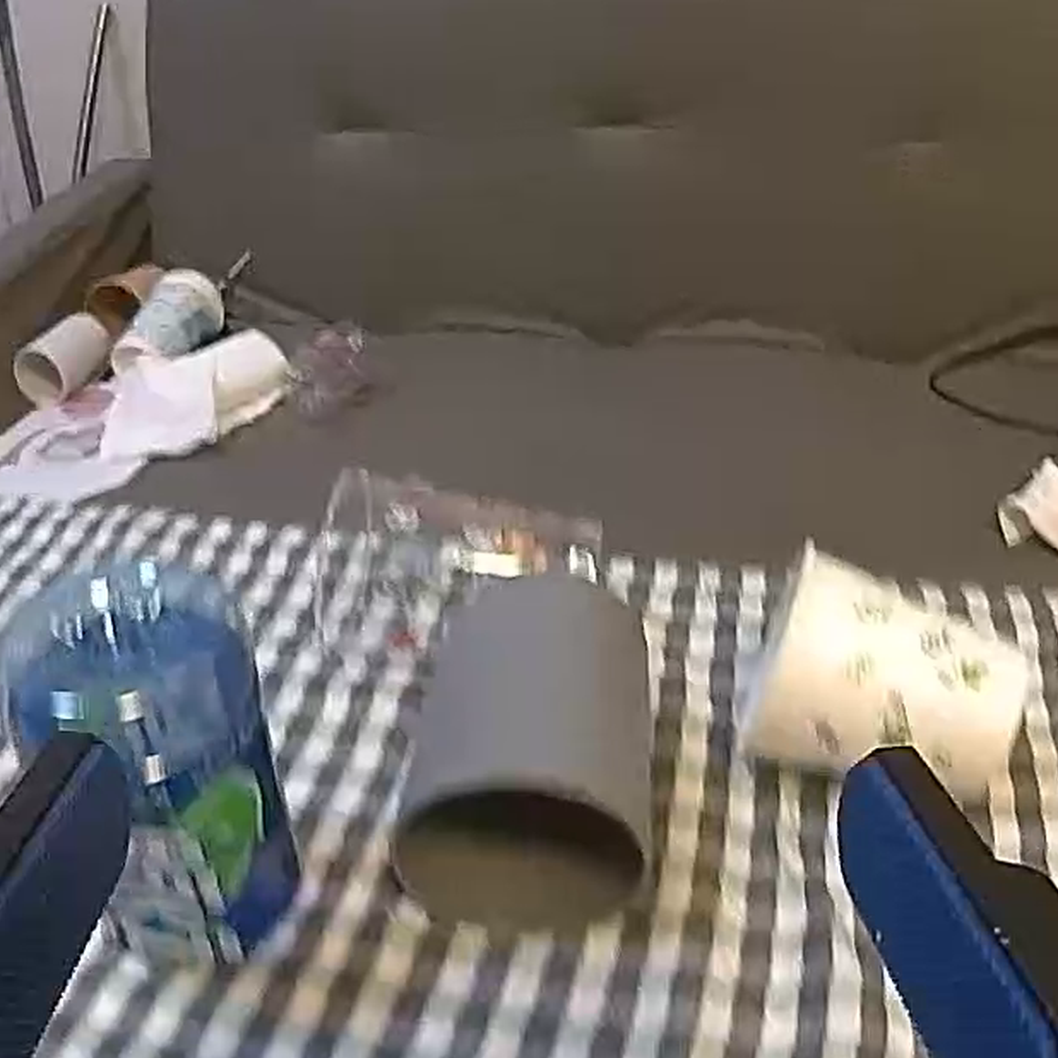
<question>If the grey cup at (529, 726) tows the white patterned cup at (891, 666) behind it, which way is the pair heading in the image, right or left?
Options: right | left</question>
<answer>left</answer>
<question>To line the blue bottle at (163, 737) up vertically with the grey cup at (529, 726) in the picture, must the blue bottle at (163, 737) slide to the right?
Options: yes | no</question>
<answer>yes</answer>
